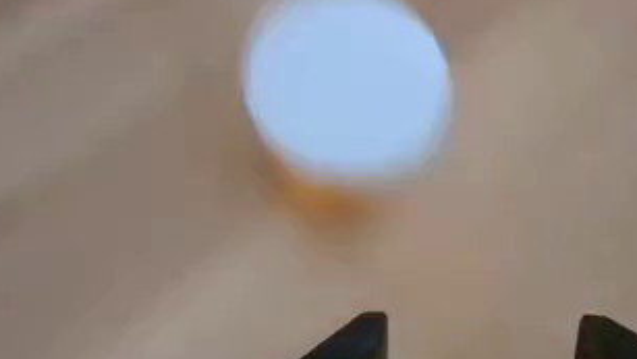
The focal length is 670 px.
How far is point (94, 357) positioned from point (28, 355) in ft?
0.057

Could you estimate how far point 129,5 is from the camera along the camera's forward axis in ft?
0.730

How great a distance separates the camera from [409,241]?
210 mm

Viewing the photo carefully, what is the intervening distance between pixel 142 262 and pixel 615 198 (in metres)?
0.154

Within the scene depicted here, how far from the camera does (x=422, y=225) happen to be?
212 mm

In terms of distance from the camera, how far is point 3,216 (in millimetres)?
205

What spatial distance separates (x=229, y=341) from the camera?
0.200 metres

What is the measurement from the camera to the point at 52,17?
220mm

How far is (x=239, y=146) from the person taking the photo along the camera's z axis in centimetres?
21.4

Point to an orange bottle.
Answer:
(349, 90)

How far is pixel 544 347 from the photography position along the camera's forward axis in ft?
0.671

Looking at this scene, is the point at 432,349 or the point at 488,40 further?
the point at 488,40

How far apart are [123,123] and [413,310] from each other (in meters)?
0.104

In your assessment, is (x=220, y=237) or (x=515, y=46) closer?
(x=220, y=237)

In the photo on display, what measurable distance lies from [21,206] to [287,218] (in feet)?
0.245

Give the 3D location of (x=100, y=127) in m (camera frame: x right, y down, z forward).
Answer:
(-0.063, -0.015, 0.213)

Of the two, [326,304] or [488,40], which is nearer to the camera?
[326,304]

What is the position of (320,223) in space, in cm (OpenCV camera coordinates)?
(0.1, 1.4, 21.0)
